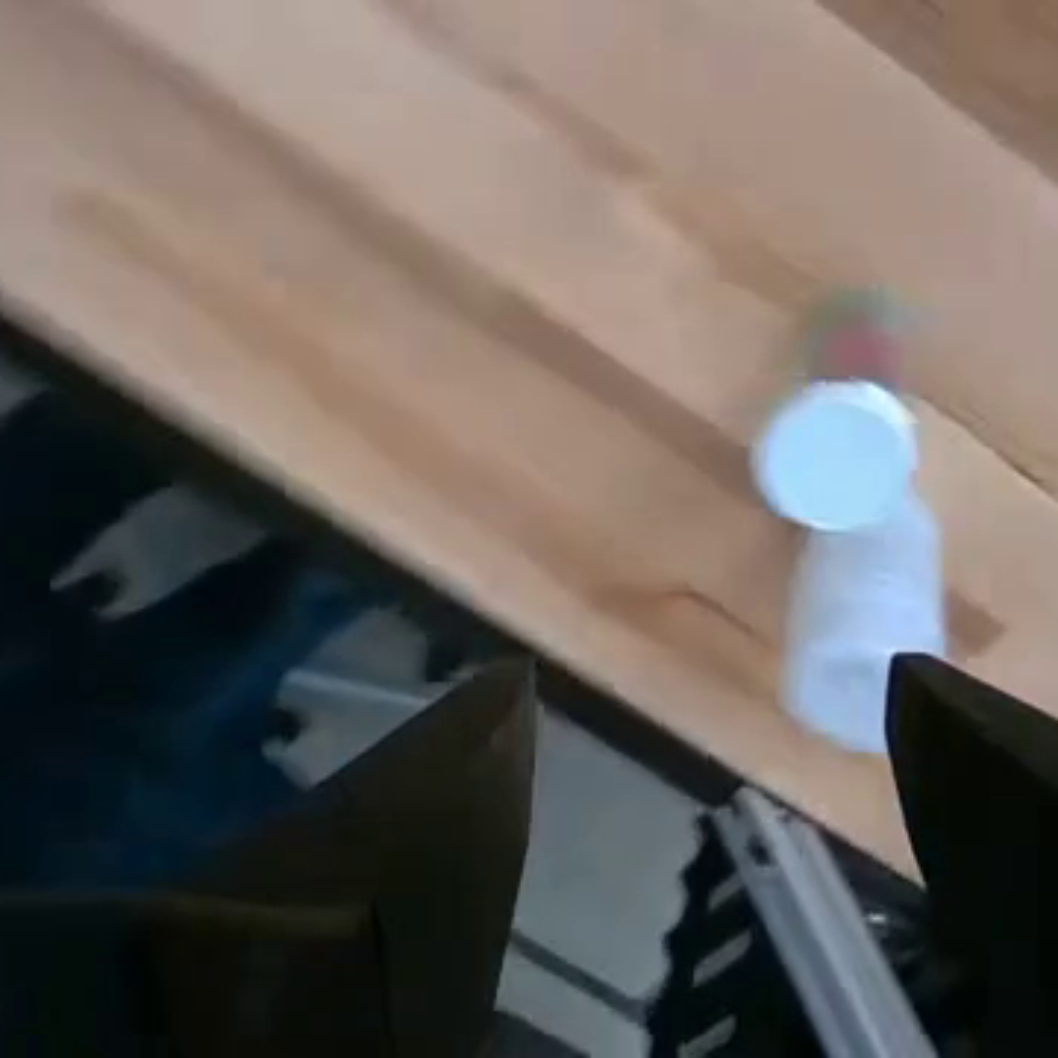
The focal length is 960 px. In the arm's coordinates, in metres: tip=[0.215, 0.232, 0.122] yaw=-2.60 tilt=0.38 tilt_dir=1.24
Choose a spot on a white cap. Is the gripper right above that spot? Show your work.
White cap: at (833, 456)
Spot straight below the gripper: (820, 405)
Gap right in the picture: about 0.004 m
Gap up in the picture: about -0.009 m
Picture right, in the arm's axes = (cos(yaw), sin(yaw)) = (cos(-2.60), sin(-2.60)) = (-0.857, -0.516)
Picture up, in the arm's axes = (-sin(yaw), cos(yaw)) = (0.516, -0.857)
Move = gap right * picture right + gap up * picture up = 0.004 * (-0.857, -0.516) + (-0.009) * (0.516, -0.857) = (-0.008, 0.006) m
Goal = tip + move = (0.215, 0.232) + (-0.008, 0.006) = (0.207, 0.238) m
Distance to move = sqrt((-0.008)^2 + 0.006^2) = 0.010 m
Lined up (within 0.02 m)? 0.010 < 0.02, so yes
